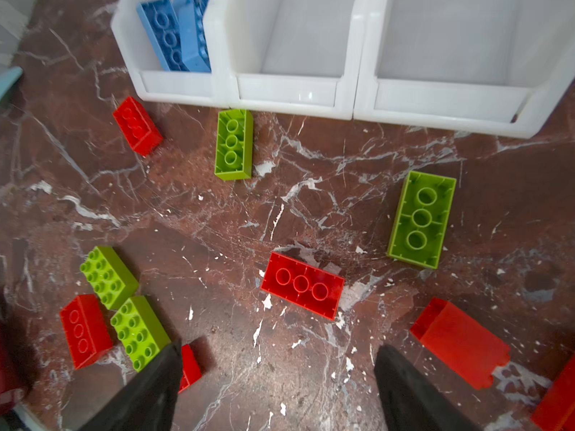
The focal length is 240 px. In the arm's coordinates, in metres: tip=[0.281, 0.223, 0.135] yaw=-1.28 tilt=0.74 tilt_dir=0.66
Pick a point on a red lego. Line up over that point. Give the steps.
Red lego: pixel (295, 281)
Where the gripper would land: (314, 313)
Error right in the image: about -0.015 m
Error up in the image: about 0.023 m
Image right, in the arm's axes = (cos(yaw), sin(yaw)) = (cos(-1.28), sin(-1.28)) = (0.287, -0.958)
Image up, in the arm's axes = (-sin(yaw), cos(yaw)) = (0.958, 0.287)
Move = error right * image right + error up * image up = -0.015 * (0.287, -0.958) + 0.023 * (0.958, 0.287) = (0.018, 0.021) m
Target = tip + move = (0.281, 0.223) + (0.018, 0.021) = (0.299, 0.244) m
Length of the move = sqrt(0.018^2 + 0.021^2) = 0.028 m
Lined up before the move (within 0.02 m)? 0.028 >= 0.02, so no
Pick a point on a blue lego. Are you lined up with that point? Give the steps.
Blue lego: pixel (158, 15)
Where the gripper would land: (314, 313)
Error right in the image: about -0.141 m
Error up in the image: about 0.272 m
Image right, in the arm's axes = (cos(yaw), sin(yaw)) = (cos(-1.28), sin(-1.28)) = (0.287, -0.958)
Image up, in the arm's axes = (-sin(yaw), cos(yaw)) = (0.958, 0.287)
Move = error right * image right + error up * image up = -0.141 * (0.287, -0.958) + 0.272 * (0.958, 0.287) = (0.220, 0.213) m
Target = tip + move = (0.281, 0.223) + (0.220, 0.213) = (0.501, 0.436) m
Length of the move = sqrt(0.220^2 + 0.213^2) = 0.306 m
Lined up (within 0.02 m)? 0.306 >= 0.02, so no
